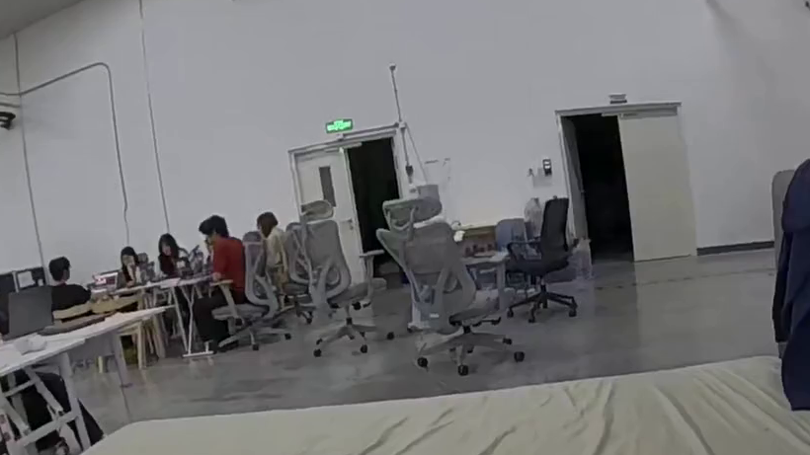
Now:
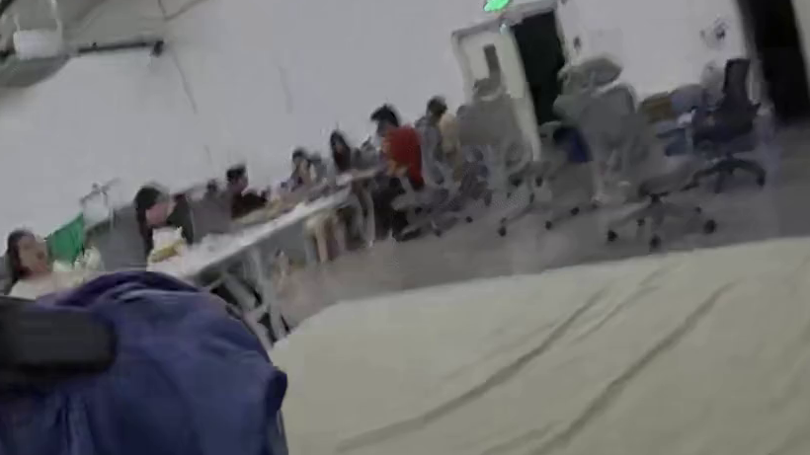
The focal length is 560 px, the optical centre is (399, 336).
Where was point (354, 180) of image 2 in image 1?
[178, 285]
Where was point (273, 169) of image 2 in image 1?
[100, 263]
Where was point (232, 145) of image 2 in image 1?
[61, 235]
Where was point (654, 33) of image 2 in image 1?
[484, 168]
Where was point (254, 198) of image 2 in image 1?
[78, 291]
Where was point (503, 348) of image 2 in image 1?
out of view
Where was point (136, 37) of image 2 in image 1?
out of view
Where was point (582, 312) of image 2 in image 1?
[371, 449]
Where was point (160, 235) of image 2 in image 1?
out of view
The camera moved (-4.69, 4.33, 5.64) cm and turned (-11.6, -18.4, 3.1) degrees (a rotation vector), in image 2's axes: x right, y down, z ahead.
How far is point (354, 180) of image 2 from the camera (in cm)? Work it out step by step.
Match in image 1: (178, 285)
Lens distortion: too large to triangulate
Depth ≈ 520.8 cm
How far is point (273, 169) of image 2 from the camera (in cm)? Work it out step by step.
Match in image 1: (100, 263)
Lens distortion: too large to triangulate
Depth ≈ 837.9 cm
